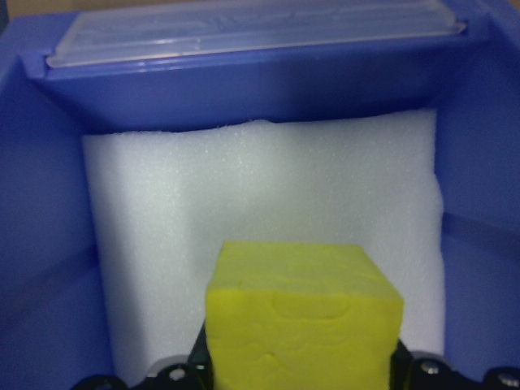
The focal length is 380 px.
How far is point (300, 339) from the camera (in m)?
0.13
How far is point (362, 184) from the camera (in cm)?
18.3
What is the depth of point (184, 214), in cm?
18.3
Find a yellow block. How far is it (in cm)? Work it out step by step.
Pixel: (302, 318)
Edges: (205, 315), (402, 315)
Span in pixels = 402 − 205 = 197 px
True span ≈ 6.6 cm
Depth = focal length × true span ÷ span in pixels = 380 × 6.6 ÷ 197 = 12.7 cm
